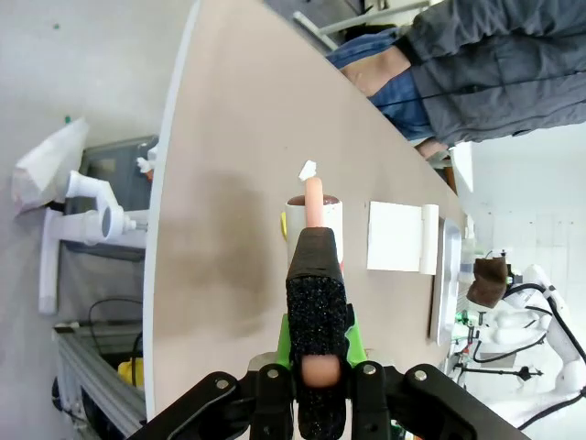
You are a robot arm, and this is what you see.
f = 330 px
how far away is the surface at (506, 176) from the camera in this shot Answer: 120.4 in, roughly.
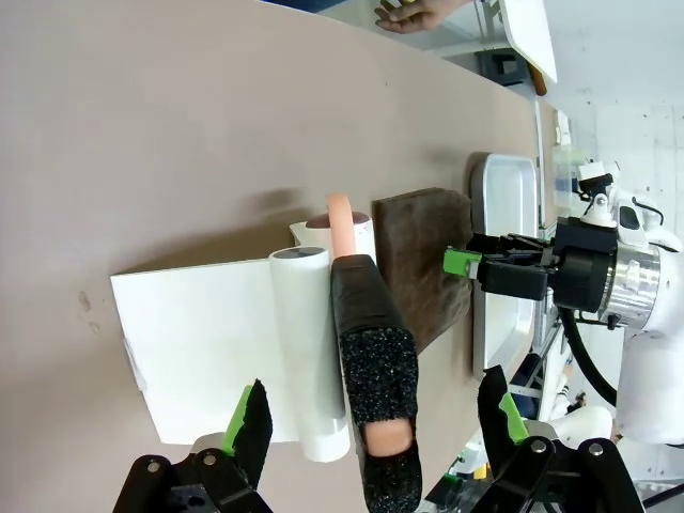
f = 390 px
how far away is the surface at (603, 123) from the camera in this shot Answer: 95.4 in, roughly.
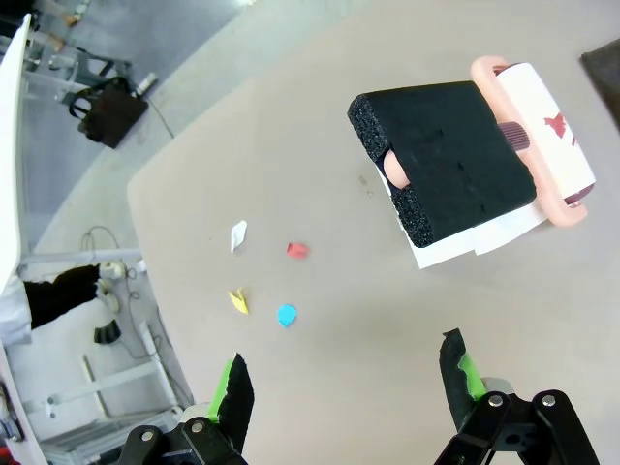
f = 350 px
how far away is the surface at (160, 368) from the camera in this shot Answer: 62.0 in, roughly.
